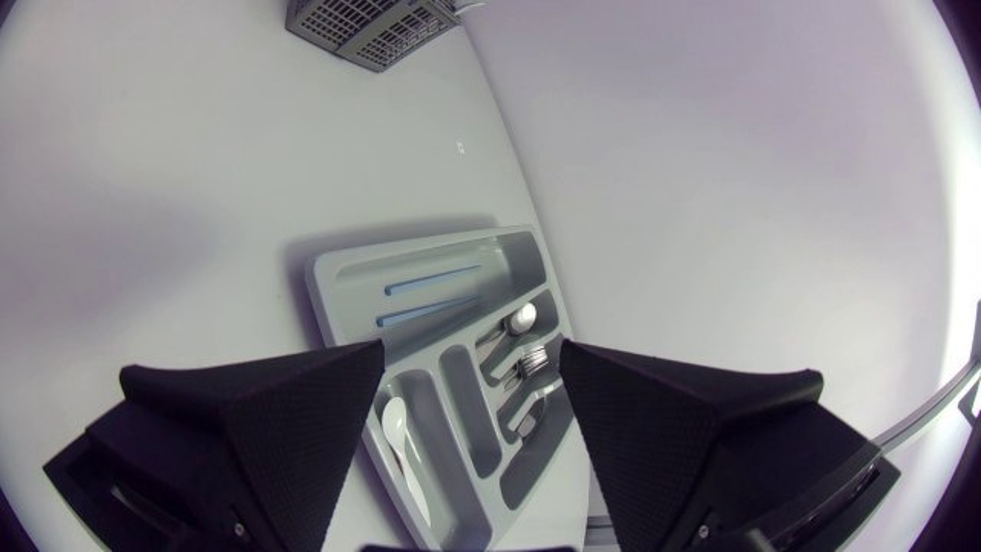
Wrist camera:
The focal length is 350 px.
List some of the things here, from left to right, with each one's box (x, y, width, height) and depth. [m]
gray plastic basket: [287, 0, 173, 72]; 0.288 m
gray cutlery tray: [307, 227, 266, 322]; 0.288 m
white plastic spoon: [382, 397, 49, 129]; 0.242 m

